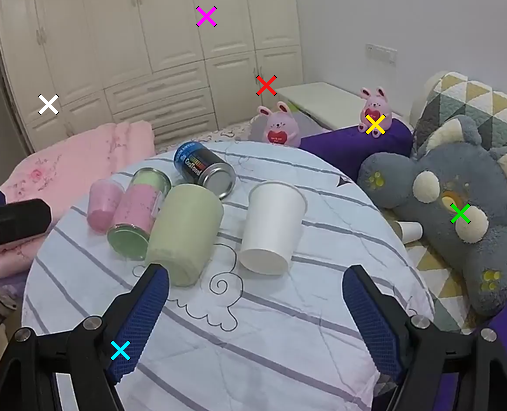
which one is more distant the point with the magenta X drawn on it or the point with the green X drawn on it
point with the magenta X drawn on it
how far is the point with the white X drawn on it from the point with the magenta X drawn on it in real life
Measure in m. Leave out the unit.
1.39
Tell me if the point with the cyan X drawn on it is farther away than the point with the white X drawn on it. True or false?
false
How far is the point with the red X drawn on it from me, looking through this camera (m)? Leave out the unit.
2.00
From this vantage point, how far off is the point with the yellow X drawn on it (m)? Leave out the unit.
0.80
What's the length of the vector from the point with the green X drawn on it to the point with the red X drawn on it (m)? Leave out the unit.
1.82
